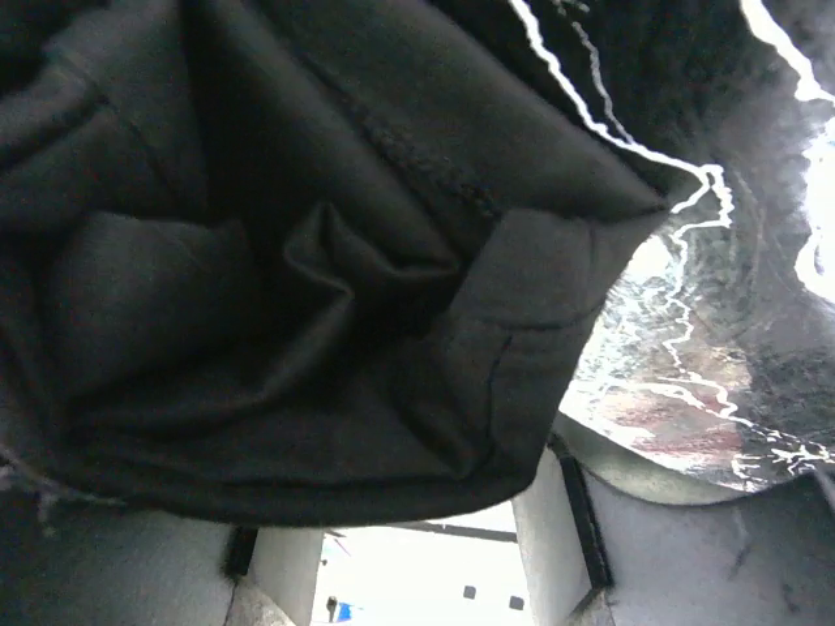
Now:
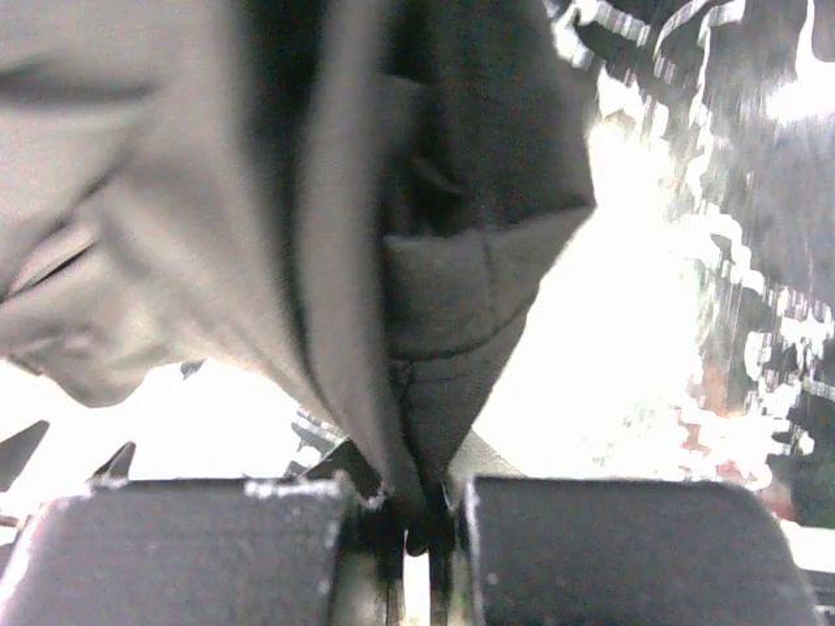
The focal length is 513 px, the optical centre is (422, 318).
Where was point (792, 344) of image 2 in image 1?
[781, 463]
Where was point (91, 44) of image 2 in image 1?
out of view
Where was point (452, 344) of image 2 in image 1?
moved
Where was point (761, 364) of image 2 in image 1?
[747, 472]
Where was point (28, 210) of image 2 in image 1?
out of view
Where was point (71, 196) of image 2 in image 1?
out of view
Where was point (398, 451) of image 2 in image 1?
on the gripper
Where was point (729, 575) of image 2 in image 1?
on the gripper
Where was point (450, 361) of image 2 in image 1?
moved
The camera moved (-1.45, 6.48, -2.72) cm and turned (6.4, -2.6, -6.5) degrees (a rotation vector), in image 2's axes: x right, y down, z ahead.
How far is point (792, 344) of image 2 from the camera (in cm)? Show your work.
Match in image 1: (781, 463)
Lens distortion: small
Without the rotation = (781, 463) rotated by (-6.4, 2.6, 6.5) degrees = (810, 578)
Disparity in y = 578 - 344 = 234 px
Pixels from centre = 578 - 318 = 260 px
Depth = (focal length · move down - pixels from centre · move ahead) / disparity = (513 · 6.48 - 260 · (-2.72)) / 234 = (3324.24 - (-707.2)) / 234 = 4031.44 / 234 = 17.2 cm
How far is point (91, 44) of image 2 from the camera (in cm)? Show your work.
Match in image 1: out of view, so can't triangulate
Depth ≈ 14.3 cm
